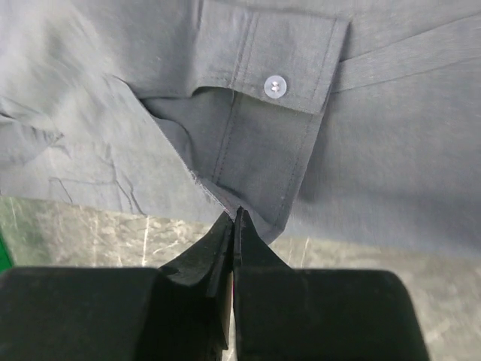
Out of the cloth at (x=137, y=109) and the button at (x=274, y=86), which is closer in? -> The button.
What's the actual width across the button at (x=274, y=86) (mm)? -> Approx. 13 mm.
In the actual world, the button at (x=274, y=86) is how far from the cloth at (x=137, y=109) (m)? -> Approx. 0.114 m.
